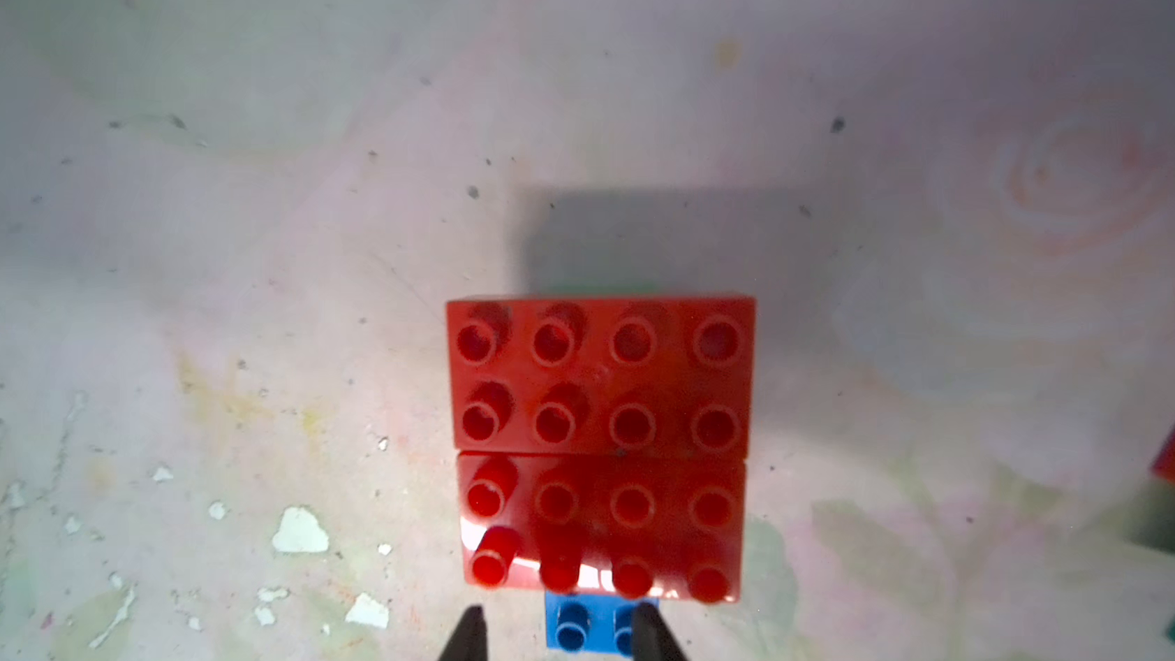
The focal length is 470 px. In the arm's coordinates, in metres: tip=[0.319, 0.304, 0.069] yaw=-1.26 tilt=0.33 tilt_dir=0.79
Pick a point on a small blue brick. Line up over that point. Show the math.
Small blue brick: at (586, 620)
Going straight down, the gripper lands at: (558, 589)
Offset right in the image ≈ 0.006 m
Offset up in the image ≈ -0.015 m
Image right, in the arm's axes = (cos(yaw), sin(yaw)) = (cos(-1.26), sin(-1.26)) = (0.306, -0.952)
Image up, in the arm's axes = (-sin(yaw), cos(yaw)) = (0.952, 0.306)
Move = offset right · image right + offset up · image up = 0.006 · (0.306, -0.952) + (-0.015) · (0.952, 0.306) = (-0.012, -0.010) m
Goal = tip + move = (0.319, 0.304) + (-0.012, -0.010) = (0.307, 0.294) m
Length of the move = √((-0.012)² + (-0.010)²) = 0.016 m
Lined up already (within 0.02 m)? 0.016 < 0.02, so yes
